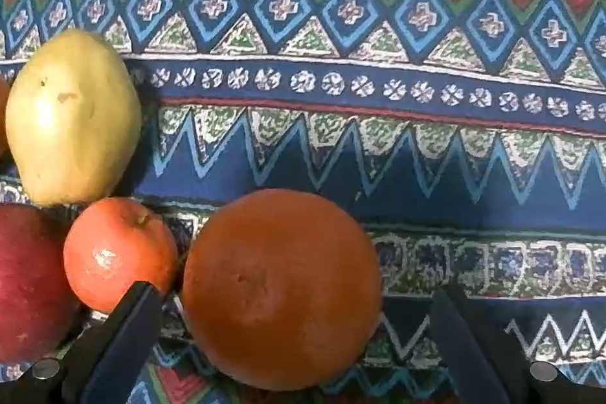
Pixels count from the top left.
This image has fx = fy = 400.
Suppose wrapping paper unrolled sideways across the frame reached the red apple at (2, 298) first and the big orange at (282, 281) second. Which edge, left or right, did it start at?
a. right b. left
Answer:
b.
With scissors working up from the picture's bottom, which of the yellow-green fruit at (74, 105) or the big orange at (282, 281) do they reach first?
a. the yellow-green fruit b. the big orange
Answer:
b.
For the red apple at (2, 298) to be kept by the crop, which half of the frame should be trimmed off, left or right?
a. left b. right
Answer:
b.
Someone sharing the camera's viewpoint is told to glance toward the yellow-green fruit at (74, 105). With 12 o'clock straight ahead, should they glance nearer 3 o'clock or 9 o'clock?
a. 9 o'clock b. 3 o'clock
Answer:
a.
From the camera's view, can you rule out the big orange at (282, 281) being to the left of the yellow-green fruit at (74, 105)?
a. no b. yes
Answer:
b.
